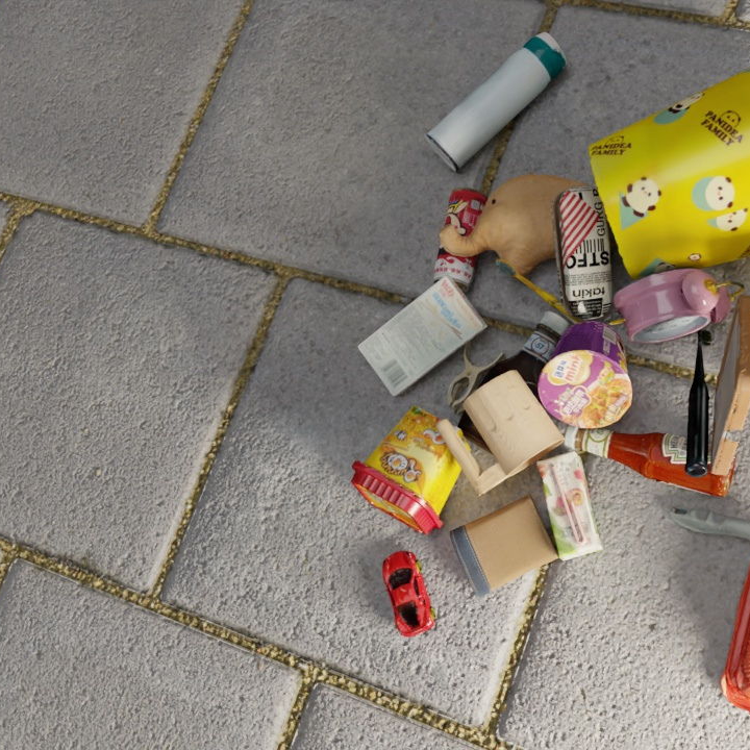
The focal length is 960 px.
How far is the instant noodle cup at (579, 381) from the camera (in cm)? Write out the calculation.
Opposite edges: (588, 320), (588, 429)
Physical span ~ 13.2 cm
Apparent span = 429 - 320 = 109 px
Distance = focal length * physical span / apparent span = 960 * 13.2 / 109 = 116.3 cm
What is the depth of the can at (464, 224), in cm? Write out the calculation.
Opposite edges: (474, 189), (453, 281)
Physical span ~ 12.7 cm
Apparent span = sqrt((474 - 453)**2 + (281 - 189)**2) = 94 px
Distance = focal length * physical span / apparent span = 960 * 12.7 / 94 = 129.7 cm
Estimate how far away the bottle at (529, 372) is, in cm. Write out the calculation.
Opposite edges: (547, 311), (485, 451)
Physical span ~ 19.6 cm
Apparent span = sqrt((547 - 485)**2 + (451 - 311)**2) = 153 px
Distance = focal length * physical span / apparent span = 960 * 19.6 / 153 = 123.0 cm
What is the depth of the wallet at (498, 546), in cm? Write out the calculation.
Opposite edges: (463, 565), (544, 526)
Physical span ~ 11.1 cm
Apparent span = sqrt((544 - 463)**2 + (565 - 526)**2) = 90 px
Distance = focal length * physical span / apparent span = 960 * 11.1 / 90 = 118.4 cm
